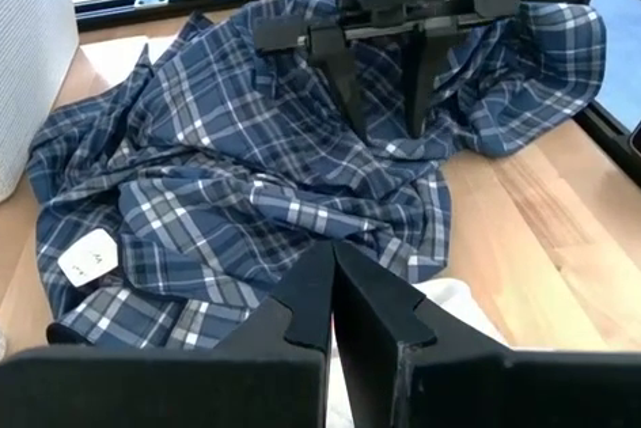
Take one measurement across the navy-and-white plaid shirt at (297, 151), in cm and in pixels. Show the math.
Physical size: about 46.1 cm
Edges: (37, 233), (604, 55)
Size in the image = sqrt((604 - 37)^2 + (233 - 55)^2) = 594 px
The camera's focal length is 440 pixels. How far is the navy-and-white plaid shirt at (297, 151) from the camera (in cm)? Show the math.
Distance from the camera = focal length * physical size / size in the image = 440 * 46.1 / 594 = 34.1 cm
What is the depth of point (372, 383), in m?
0.069
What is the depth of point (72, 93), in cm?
51.8
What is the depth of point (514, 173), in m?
0.356
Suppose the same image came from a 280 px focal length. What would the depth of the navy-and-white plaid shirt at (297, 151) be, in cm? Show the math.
Distance from the camera = focal length * physical size / size in the image = 280 * 46.1 / 594 = 21.7 cm
